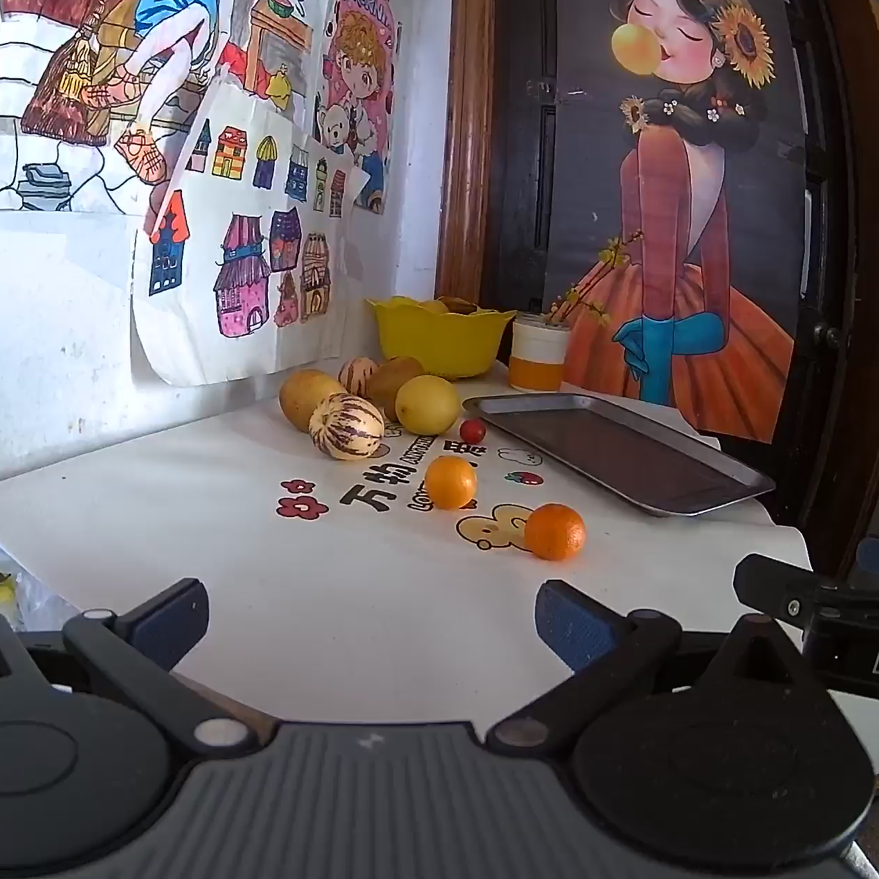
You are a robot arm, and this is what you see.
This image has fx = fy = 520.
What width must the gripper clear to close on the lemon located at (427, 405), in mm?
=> 57 mm
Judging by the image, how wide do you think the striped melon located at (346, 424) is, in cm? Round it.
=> 5 cm
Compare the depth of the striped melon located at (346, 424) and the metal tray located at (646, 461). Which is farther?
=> the metal tray
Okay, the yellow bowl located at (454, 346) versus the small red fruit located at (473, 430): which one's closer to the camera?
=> the small red fruit
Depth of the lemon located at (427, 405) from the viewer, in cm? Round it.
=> 43 cm
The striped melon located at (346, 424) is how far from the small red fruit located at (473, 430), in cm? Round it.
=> 14 cm
